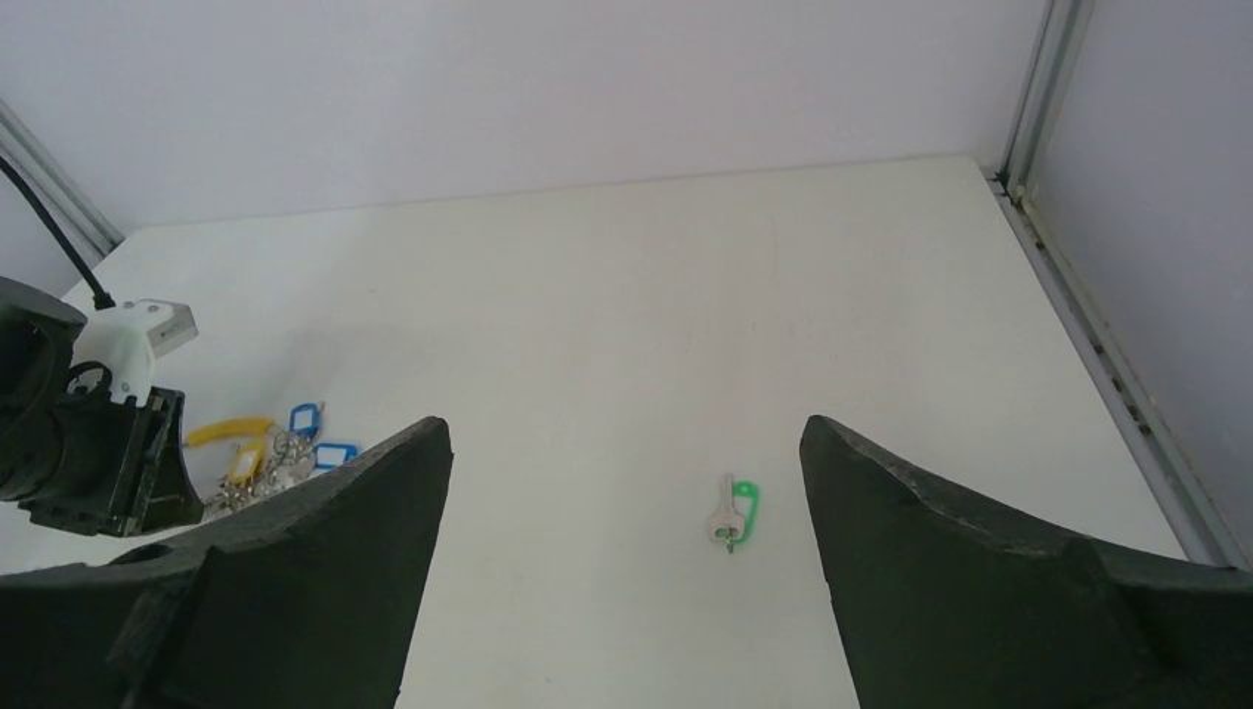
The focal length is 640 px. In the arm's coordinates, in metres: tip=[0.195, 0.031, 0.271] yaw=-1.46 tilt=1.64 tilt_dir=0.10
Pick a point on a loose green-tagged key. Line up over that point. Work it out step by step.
Loose green-tagged key: pixel (733, 513)
Spot straight below the gripper: below the picture
Error right in the picture ≈ 0.028 m
Error up in the picture ≈ 0.128 m
Picture right, in the arm's axes = (cos(yaw), sin(yaw)) = (cos(-1.46), sin(-1.46)) = (0.111, -0.994)
Picture up, in the arm's axes = (-sin(yaw), cos(yaw)) = (0.994, 0.111)
Move = error right · picture right + error up · picture up = 0.028 · (0.111, -0.994) + 0.128 · (0.994, 0.111) = (0.130, -0.014) m
Target = tip + move = (0.195, 0.031) + (0.130, -0.014) = (0.325, 0.017) m
Length of the move = √(0.130² + (-0.014)²) = 0.131 m
Already lined up (within 0.02 m)? 0.131 ≥ 0.02, so no
